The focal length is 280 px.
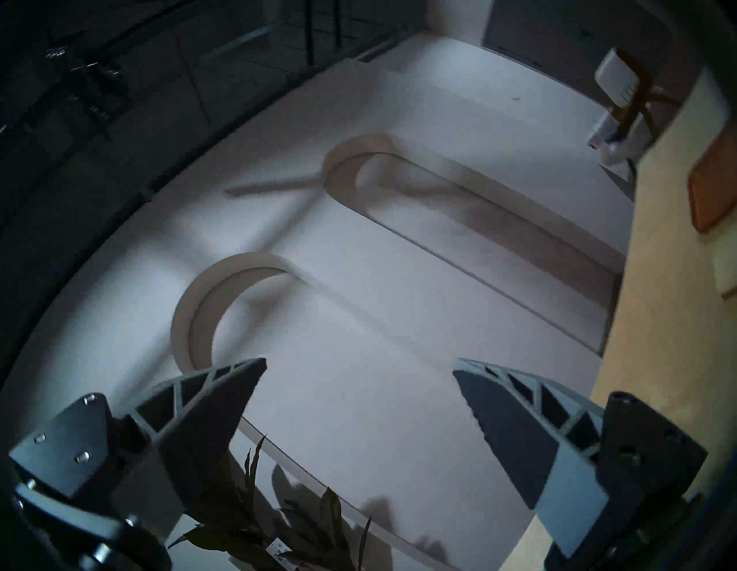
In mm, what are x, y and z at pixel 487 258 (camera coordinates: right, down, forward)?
(818, -171, 1809)

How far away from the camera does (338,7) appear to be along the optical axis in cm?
244.6

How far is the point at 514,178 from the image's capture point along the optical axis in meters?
1.870

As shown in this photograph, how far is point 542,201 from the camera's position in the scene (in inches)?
70.27

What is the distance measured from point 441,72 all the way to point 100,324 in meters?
3.851

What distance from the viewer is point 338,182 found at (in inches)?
81.98

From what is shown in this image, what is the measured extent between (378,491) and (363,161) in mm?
2188

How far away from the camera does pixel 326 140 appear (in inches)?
78.96

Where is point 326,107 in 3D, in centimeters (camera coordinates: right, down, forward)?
(-30.9, -145.9, 219.7)

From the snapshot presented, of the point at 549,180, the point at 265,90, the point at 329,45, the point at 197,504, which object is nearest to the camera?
the point at 197,504

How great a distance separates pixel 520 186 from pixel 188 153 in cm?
236.7

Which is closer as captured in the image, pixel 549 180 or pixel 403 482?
pixel 403 482

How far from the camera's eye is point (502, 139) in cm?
206.0

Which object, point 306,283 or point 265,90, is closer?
point 306,283

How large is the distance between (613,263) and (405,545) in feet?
6.990

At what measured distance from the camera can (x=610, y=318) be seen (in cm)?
160.5

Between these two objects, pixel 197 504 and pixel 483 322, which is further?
pixel 483 322

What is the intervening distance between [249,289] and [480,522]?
1.780m

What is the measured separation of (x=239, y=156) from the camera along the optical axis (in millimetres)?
1922

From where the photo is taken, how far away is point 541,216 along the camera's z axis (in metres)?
1.826

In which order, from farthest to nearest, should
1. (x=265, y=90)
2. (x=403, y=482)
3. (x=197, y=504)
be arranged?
(x=265, y=90) → (x=403, y=482) → (x=197, y=504)

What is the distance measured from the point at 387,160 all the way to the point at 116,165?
1907 millimetres

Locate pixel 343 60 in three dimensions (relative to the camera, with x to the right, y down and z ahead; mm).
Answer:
(-207, -2267, 2582)
